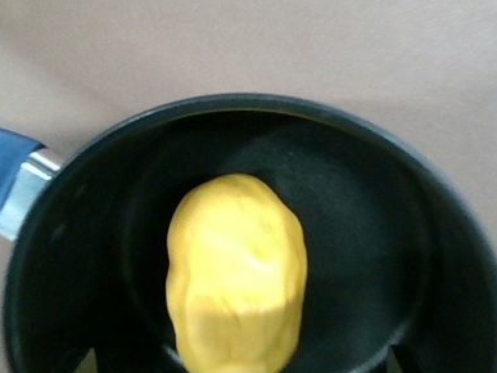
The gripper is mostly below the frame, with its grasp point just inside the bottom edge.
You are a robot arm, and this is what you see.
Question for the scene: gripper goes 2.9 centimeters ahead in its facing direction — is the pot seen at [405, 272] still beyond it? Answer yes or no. Yes
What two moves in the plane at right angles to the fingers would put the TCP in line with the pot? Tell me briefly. Adjust 7.2 centimeters right and 0.6 centimeters up.
